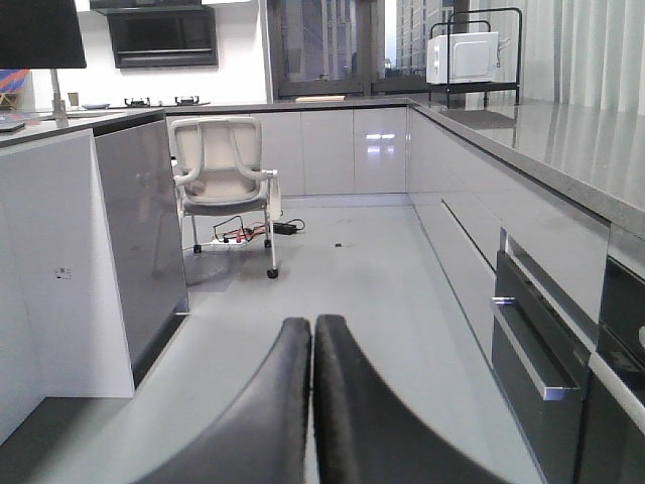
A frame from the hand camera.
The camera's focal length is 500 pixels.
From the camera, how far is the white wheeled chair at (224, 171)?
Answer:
2.50 meters
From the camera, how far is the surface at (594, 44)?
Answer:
2.10 meters
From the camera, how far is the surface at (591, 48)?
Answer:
2.11 meters
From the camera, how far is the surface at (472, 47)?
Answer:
2.51 meters
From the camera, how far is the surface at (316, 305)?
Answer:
2.29 meters
